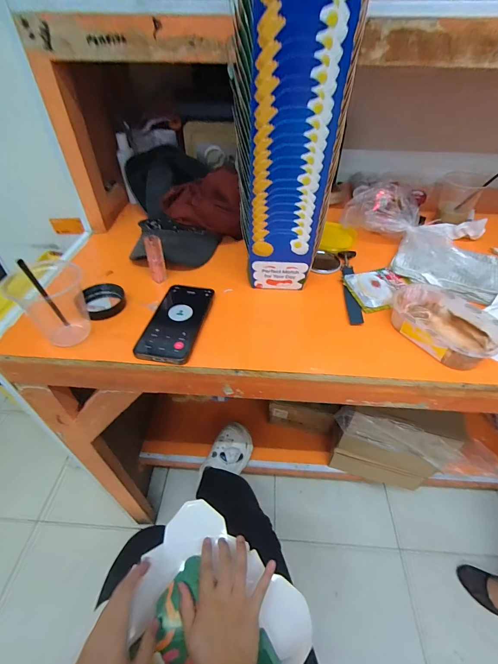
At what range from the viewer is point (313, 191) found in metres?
0.41

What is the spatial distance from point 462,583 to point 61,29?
5.057 ft

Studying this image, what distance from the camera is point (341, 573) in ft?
3.10

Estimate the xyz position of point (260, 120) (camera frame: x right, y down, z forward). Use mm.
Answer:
(13, -233, 344)

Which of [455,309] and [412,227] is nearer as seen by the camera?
[455,309]

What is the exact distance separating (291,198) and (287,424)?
0.83 meters

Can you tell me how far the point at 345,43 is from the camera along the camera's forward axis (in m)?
0.30

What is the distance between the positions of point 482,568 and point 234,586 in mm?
949

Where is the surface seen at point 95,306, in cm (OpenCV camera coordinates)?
(-24.7, -4.1, 50.1)

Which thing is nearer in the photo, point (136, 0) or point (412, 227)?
point (136, 0)

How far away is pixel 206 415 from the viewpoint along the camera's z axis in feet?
3.82

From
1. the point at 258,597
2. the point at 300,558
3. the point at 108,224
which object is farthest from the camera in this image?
the point at 300,558

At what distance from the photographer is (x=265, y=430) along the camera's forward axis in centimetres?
109.7

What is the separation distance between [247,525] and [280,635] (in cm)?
32.7

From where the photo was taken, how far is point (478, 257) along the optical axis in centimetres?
60.1

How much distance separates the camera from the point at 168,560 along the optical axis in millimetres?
485

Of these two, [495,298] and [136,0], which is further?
[495,298]

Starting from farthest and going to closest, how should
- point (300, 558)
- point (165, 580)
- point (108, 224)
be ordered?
1. point (300, 558)
2. point (108, 224)
3. point (165, 580)

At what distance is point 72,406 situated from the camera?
1.760 ft

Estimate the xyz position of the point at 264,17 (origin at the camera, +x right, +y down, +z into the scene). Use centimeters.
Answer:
(1.4, -28.6, 28.3)

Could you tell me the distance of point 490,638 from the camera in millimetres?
836

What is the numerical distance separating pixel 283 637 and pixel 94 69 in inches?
38.14

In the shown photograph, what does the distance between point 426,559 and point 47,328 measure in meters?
1.20
